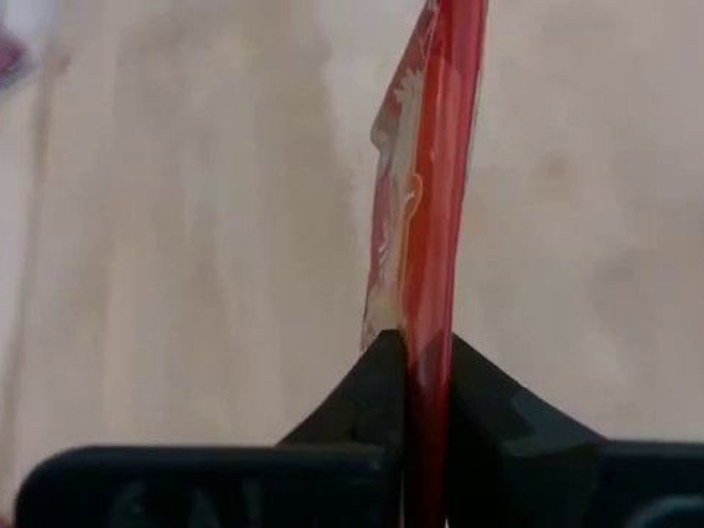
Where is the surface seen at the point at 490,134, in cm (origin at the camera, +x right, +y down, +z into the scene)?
(7.6, -7.2, 26.0)

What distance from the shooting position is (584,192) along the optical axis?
239 millimetres

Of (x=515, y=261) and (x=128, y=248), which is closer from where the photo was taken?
(x=515, y=261)

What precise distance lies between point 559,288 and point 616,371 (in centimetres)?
4.4

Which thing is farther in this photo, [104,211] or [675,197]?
[104,211]

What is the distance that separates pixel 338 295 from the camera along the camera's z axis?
0.786 feet

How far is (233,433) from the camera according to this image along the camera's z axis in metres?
0.223

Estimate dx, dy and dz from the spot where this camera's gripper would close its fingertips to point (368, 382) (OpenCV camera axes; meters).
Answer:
(-0.010, 0.000, -0.032)

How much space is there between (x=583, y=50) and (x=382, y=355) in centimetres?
26.3

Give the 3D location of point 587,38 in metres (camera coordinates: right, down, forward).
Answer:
(0.137, -0.131, 0.273)

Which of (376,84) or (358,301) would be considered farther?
(376,84)

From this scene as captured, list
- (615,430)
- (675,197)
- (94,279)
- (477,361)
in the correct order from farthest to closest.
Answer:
(94,279)
(675,197)
(615,430)
(477,361)

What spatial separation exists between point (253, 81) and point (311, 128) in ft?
0.185

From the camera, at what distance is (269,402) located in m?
0.225

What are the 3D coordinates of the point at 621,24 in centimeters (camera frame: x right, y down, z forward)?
(15.8, -14.0, 27.3)

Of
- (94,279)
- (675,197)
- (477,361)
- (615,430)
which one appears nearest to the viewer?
(477,361)

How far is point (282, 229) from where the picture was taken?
0.258 metres

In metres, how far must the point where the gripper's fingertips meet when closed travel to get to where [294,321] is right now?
0.136

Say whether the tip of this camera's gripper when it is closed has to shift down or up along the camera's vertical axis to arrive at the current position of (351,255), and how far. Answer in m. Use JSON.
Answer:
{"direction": "up", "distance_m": 0.023}

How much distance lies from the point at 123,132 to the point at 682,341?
32.8 cm

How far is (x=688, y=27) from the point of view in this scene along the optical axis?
265mm

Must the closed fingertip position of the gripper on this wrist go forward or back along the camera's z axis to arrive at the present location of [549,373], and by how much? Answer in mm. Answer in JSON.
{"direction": "forward", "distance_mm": 101}

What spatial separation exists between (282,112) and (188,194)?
0.075 metres

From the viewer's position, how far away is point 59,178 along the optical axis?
29.6cm

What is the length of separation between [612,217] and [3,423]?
32.4 cm

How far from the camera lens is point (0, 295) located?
10.68 inches

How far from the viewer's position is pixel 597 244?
0.747 feet
